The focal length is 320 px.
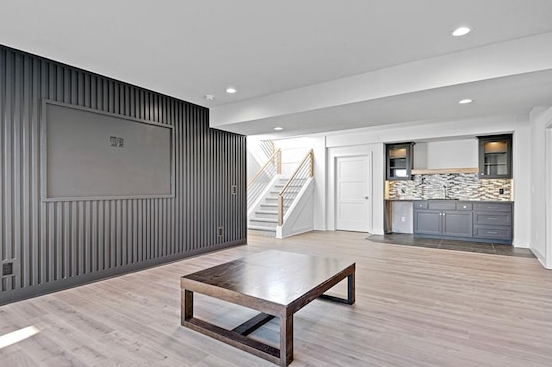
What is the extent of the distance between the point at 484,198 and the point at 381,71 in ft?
16.8

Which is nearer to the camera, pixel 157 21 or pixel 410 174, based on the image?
pixel 157 21

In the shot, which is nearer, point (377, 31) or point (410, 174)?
point (377, 31)

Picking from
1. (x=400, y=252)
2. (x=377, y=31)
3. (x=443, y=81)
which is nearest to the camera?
(x=377, y=31)

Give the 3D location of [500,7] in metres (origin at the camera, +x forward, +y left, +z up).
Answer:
(2.62, -1.75, 1.37)

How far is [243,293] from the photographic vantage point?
230 cm

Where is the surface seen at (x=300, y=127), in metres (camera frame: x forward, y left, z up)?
(5.72, -0.42, 0.99)

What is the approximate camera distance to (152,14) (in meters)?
2.59

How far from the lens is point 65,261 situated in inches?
142

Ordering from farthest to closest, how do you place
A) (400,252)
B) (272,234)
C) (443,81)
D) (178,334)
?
(272,234) → (400,252) → (443,81) → (178,334)

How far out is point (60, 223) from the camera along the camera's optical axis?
358 centimetres

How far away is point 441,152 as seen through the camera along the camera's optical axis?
8.03m

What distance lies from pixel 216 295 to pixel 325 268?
1101 millimetres

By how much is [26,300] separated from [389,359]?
351 centimetres

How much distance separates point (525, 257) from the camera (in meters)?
5.46

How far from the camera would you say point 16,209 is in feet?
10.5

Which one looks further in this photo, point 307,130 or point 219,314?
point 307,130

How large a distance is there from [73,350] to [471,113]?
5490mm

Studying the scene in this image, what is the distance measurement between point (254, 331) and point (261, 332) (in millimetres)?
59

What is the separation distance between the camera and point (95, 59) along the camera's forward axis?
3.43 meters

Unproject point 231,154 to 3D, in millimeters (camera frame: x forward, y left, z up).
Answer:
(6288, 883, 566)

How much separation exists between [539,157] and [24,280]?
23.8 feet

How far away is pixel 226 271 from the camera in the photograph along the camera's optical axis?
2859 millimetres
